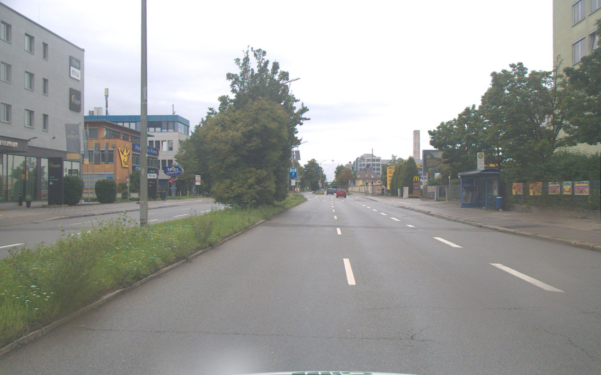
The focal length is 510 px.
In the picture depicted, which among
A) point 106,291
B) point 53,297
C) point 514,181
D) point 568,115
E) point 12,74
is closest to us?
point 53,297

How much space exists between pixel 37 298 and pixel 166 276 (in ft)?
11.1

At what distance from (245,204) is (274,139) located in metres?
3.53

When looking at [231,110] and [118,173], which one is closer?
[231,110]

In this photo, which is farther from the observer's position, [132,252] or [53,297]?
[132,252]

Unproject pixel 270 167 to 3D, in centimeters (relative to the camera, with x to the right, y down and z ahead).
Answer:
(-199, -92, 2909)

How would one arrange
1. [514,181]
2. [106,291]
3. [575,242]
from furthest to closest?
1. [514,181]
2. [575,242]
3. [106,291]

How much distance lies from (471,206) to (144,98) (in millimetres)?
31253

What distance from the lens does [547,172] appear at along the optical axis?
89.8 feet

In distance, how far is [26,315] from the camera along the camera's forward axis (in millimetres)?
4927

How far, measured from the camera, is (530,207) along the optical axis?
96.3 ft

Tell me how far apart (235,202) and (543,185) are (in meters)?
17.0

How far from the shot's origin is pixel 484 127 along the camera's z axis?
38.3 meters

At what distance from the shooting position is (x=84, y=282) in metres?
5.61

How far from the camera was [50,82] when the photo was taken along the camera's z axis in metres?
47.0

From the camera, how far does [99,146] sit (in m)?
59.4

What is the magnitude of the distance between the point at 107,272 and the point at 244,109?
21.9m

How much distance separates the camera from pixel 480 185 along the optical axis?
37.5m

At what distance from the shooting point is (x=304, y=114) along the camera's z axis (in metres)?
34.4

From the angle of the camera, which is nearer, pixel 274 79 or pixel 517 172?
pixel 274 79

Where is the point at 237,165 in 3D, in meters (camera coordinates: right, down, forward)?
(-3.74, -1.01, 27.71)

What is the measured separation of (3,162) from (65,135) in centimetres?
592

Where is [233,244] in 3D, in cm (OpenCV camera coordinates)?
(-196, 155, 1372)
